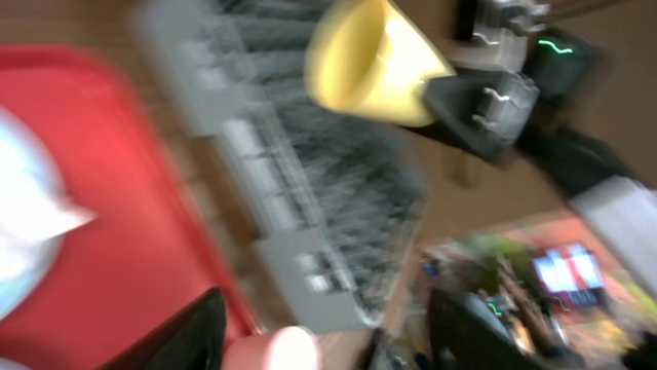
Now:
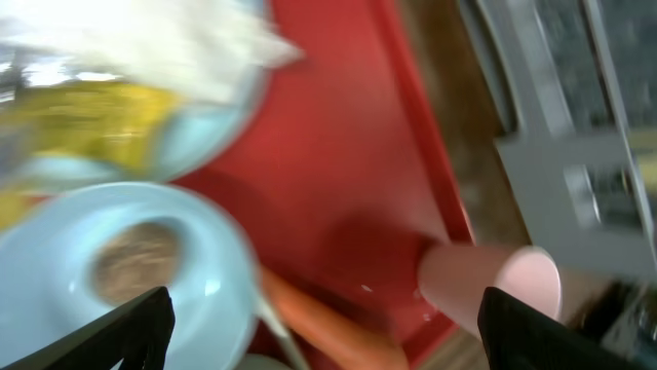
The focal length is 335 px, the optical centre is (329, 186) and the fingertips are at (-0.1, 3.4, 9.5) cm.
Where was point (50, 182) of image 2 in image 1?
out of view
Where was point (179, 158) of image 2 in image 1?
out of view
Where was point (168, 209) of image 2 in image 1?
out of view
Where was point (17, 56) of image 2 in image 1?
out of view
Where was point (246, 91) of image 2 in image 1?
[39, 257]
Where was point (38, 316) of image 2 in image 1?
out of view
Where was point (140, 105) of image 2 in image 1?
out of view
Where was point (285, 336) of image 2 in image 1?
out of view
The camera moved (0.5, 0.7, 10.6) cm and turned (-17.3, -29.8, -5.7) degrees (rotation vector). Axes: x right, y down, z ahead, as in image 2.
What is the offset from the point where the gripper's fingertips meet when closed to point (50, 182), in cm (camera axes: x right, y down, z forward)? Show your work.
Same point in image 1: out of view, so can't triangulate
Depth by eye: about 16.5 cm
Right of the camera: about -13.9 cm
Down from the camera: about -0.2 cm
Offset = (right, down, depth) - fingertips = (-13.9, -0.2, 16.5) - (-0.1, 3.4, 9.5) = (-13.8, -3.6, 7.0) cm
Would closing now pinch that exact spot? no
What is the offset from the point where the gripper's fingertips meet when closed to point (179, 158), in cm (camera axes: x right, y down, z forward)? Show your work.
Same point in image 1: out of view, so can't triangulate
Depth by eye: about 19.5 cm
Right of the camera = (x - centre x) * depth / focal length = (179 - 329) * 19.5 / 335 = -8.7 cm
Down from the camera = (y - centre y) * depth / focal length = (158 - 186) * 19.5 / 335 = -1.6 cm
Offset = (right, down, depth) - fingertips = (-8.7, -1.6, 19.5) - (-0.1, 3.4, 9.5) = (-8.6, -5.0, 10.0) cm
Would closing now pinch that exact spot? no
